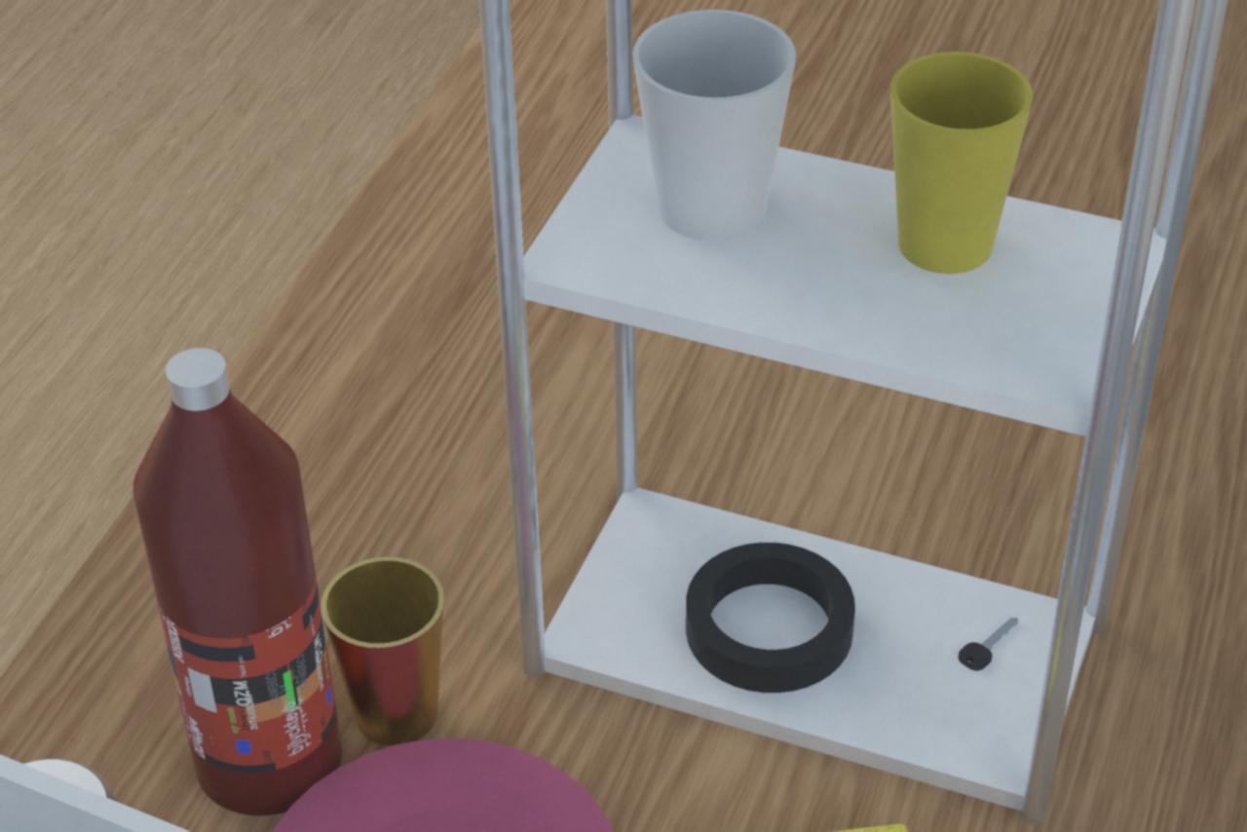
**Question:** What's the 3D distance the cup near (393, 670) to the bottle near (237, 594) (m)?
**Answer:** 0.14 metres.

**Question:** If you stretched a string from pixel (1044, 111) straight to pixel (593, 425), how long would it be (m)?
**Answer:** 0.52 metres.

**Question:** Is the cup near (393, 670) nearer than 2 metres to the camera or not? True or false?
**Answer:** True.

